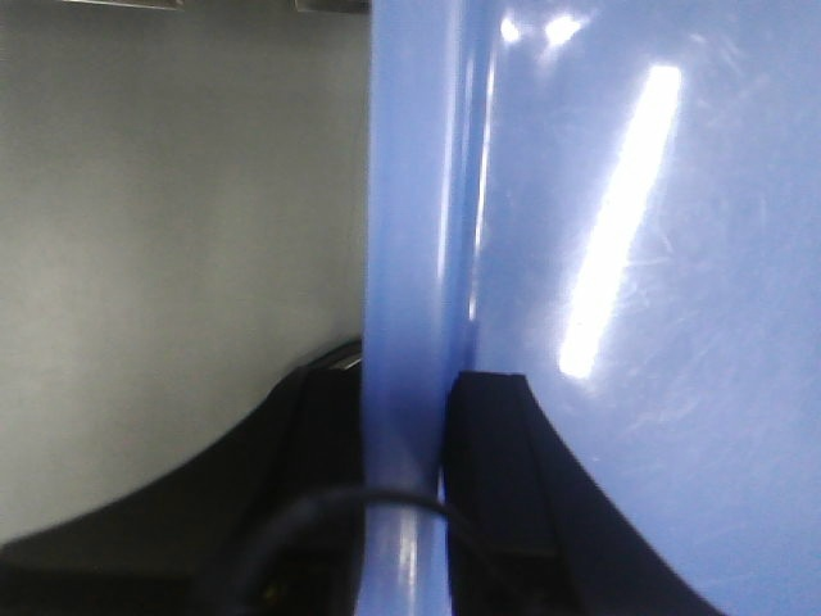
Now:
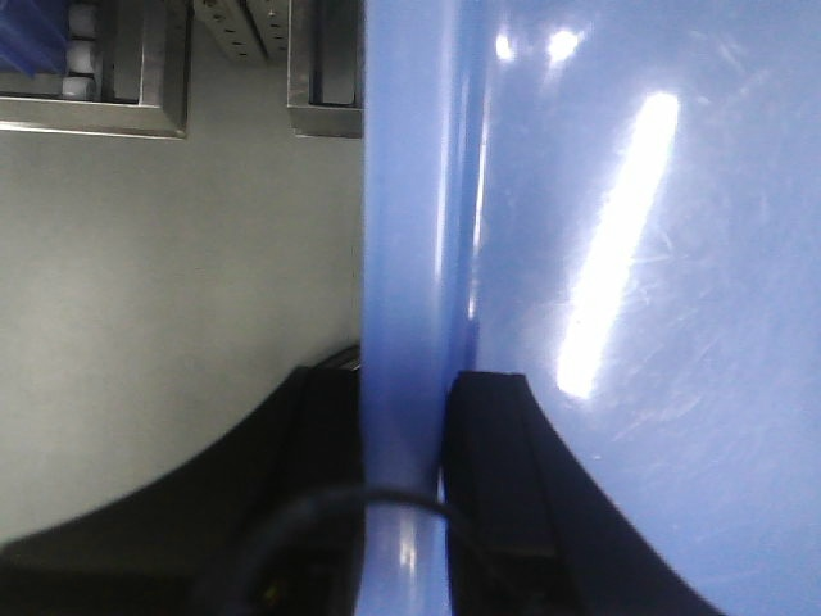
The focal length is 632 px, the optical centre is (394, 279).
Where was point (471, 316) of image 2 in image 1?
[472, 317]
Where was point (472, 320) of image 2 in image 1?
[473, 320]
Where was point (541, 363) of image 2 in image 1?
[541, 364]
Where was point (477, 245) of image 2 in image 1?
[478, 246]
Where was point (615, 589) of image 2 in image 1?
on the gripper
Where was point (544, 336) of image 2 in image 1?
[545, 336]
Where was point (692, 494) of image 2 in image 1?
[691, 494]
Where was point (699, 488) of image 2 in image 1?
[699, 488]
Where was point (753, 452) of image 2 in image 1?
[753, 452]
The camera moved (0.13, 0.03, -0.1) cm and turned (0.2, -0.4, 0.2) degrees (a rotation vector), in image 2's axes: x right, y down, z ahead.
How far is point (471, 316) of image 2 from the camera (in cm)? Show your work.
Same point in image 1: (472, 317)
Lens distortion: small
With the camera's turn undone = (472, 317) rotated by (-0.2, 0.4, -0.2) degrees = (477, 319)
Shift in x = 477 - 471 = 6 px, too small to triangulate
Depth: about 16.1 cm
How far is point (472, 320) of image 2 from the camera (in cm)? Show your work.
Same point in image 1: (473, 320)
Lens distortion: small
With the camera's turn undone = (473, 320) rotated by (-0.2, 0.4, -0.2) degrees = (478, 322)
Shift in x = 478 - 472 = 6 px, too small to triangulate
Depth: about 16.1 cm
